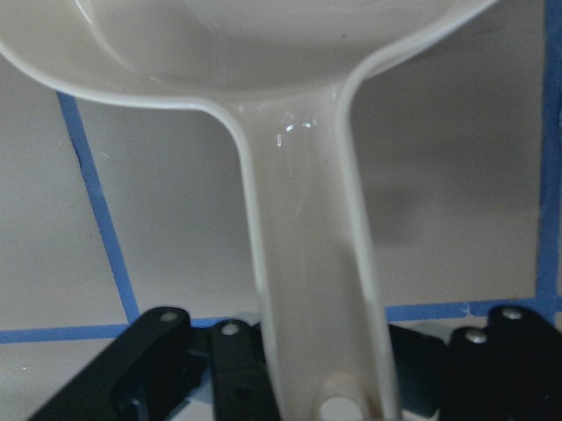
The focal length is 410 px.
[request] depth of the point at <289, 27>
(in mm) Reply in plain English.
[reply] Approximately 188 millimeters.
[request] The point at <63, 404> and the point at <485, 112>: which is further from the camera? Reply in plain English.
[reply] The point at <485, 112> is the farther one.
[request] Does the point at <505, 295> lie beyond 100 millimeters of the camera? True or false?
[reply] True.
[request] How far apart, point to point, are the point at <485, 112> and the point at <289, 27> in mm? Reply in plain English.
[reply] About 102 millimeters, straight-line.
